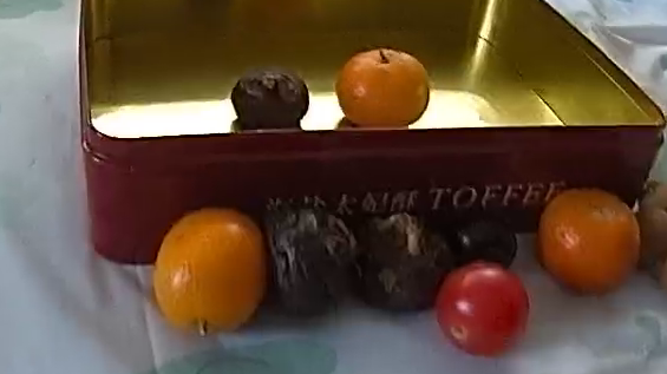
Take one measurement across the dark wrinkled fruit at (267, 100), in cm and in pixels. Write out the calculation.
True span ≈ 3.4 cm
Edge pixels: (230, 101), (308, 99)
Span in pixels = √((308 - 230)² + (101 - 99)²) = 78 px
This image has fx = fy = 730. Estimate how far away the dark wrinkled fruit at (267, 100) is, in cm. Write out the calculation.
Depth = focal length × true span / span in pixels = 730 × 3.4 / 78 = 31.8 cm
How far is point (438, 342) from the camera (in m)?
0.232
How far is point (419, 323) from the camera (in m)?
0.239
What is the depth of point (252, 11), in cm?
38.8
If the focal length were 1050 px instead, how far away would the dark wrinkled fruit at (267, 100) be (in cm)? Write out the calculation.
Depth = focal length × true span / span in pixels = 1050 × 3.4 / 78 = 45.8 cm
